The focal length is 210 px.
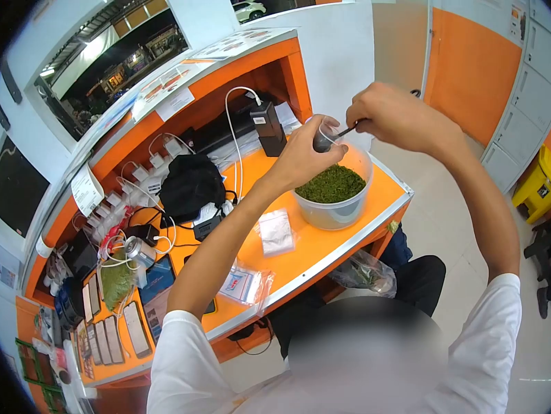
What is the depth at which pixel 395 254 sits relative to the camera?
840 millimetres

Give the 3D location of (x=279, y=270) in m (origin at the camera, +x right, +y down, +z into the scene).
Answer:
(0.008, 0.137, 0.443)

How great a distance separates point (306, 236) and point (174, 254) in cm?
37.1

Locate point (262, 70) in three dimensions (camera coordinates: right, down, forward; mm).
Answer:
(-62, -538, 712)

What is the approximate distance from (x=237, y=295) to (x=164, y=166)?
20.72 inches

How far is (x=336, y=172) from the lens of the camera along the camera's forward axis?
1.583 feet

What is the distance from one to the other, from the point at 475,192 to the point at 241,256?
0.462 metres

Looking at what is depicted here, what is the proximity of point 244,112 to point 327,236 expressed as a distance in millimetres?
461

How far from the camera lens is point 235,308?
416 millimetres

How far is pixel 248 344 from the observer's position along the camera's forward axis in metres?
0.970

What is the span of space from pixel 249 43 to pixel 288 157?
34.0 cm

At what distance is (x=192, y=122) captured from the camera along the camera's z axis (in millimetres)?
722

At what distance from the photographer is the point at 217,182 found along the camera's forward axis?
21.81 inches

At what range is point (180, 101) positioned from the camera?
0.409 meters

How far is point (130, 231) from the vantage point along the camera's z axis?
553 mm

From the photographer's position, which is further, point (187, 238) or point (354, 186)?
point (187, 238)

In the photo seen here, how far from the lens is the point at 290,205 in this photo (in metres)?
0.503

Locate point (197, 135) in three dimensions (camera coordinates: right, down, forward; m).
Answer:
(-0.493, -0.438, 1.201)

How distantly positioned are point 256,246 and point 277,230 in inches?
2.37

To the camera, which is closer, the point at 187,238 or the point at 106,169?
the point at 106,169
